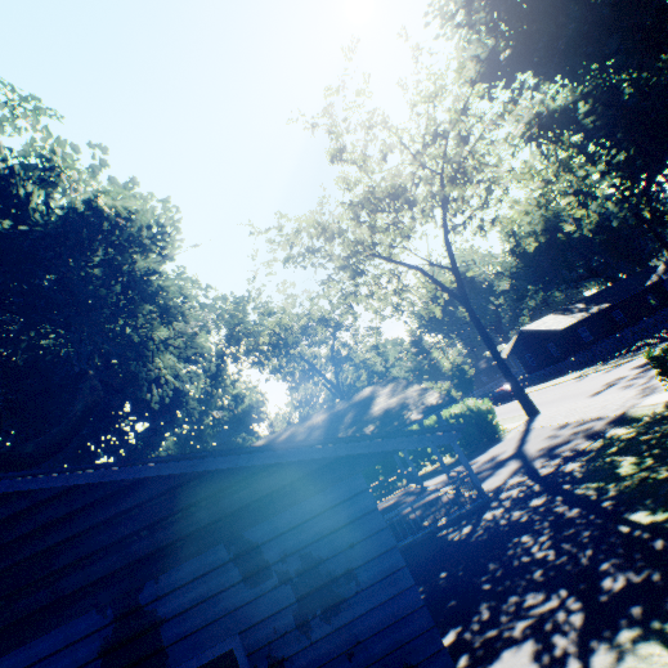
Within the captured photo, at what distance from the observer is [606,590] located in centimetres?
737

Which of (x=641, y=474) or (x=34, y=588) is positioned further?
(x=641, y=474)

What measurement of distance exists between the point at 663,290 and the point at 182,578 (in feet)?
206

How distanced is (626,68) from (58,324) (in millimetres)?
30272

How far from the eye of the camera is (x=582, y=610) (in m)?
7.14

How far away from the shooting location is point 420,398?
1696 centimetres

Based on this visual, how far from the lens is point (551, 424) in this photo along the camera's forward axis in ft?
77.0

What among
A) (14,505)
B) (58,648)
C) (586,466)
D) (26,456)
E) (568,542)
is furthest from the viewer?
(26,456)

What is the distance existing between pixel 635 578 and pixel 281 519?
6.32 metres

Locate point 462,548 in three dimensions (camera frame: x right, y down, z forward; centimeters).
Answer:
(356, 605, 1206)

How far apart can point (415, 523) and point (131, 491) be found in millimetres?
13881

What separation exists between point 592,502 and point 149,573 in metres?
10.8

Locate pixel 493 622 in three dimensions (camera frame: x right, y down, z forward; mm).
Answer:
(2890, 5297, 7940)

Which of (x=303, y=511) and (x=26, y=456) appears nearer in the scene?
(x=303, y=511)

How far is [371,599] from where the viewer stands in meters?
4.97

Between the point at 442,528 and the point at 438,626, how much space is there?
6.32m

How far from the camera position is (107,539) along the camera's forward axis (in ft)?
15.9

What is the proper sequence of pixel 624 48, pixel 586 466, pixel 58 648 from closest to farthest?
pixel 58 648 < pixel 586 466 < pixel 624 48

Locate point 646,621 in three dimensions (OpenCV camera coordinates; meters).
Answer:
(4.41, 4.07, 6.29)

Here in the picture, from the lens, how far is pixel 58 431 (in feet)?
61.1

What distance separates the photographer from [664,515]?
29.1ft

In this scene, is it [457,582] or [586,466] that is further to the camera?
[586,466]

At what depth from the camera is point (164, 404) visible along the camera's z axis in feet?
84.7
